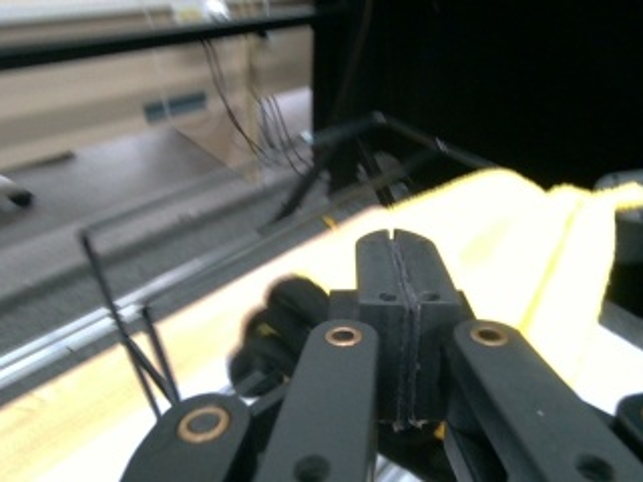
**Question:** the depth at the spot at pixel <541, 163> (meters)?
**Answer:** 1.213

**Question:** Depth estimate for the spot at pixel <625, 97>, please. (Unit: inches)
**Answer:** 38.9

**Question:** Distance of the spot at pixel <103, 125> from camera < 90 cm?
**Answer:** No

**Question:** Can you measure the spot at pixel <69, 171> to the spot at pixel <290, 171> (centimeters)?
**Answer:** 86.6

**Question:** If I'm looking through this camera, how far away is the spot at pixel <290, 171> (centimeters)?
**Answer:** 188.0

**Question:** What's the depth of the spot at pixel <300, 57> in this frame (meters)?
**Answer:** 1.638

